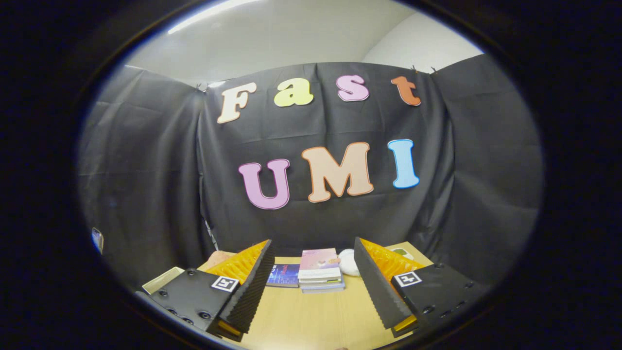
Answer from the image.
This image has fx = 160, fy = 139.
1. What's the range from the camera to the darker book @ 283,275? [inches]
About 21.5 in
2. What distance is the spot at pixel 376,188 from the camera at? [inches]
About 30.9 in
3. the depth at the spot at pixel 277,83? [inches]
About 31.2 in
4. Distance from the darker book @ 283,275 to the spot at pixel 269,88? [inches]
About 44.9 in
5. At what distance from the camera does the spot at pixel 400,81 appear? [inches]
About 28.9 in
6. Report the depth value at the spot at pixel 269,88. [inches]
About 31.3 in
